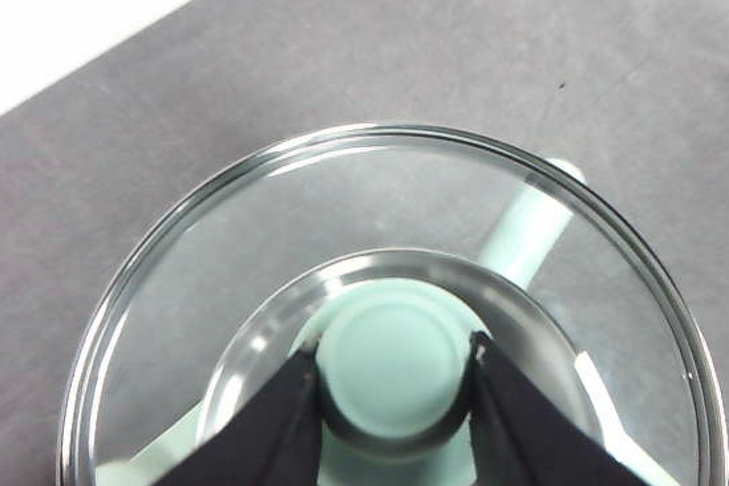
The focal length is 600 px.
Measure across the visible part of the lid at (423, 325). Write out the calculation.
Real size ≈ 15.6 cm
Endpoints: (89, 325), (695, 325)
Apparent size = 695 − 89 = 606 px
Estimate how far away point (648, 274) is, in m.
0.166
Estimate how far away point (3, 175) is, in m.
0.456
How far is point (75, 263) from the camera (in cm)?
42.1
